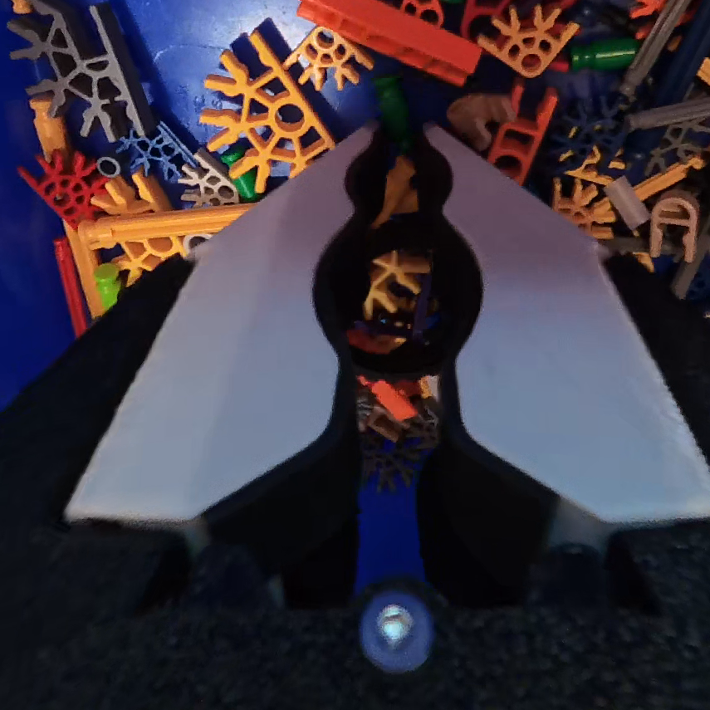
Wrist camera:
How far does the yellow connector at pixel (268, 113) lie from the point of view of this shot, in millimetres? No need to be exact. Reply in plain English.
Maybe 141 millimeters.
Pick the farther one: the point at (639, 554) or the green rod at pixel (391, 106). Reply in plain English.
Looks like the green rod at pixel (391, 106).
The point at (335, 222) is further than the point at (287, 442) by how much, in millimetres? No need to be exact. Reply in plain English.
26 millimeters behind.
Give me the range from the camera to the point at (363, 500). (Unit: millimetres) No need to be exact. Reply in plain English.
Estimated at 203 millimeters.
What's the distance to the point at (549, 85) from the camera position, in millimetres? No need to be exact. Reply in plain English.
Maybe 131 millimeters.
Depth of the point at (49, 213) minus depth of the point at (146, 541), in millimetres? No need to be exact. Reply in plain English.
97 millimeters.
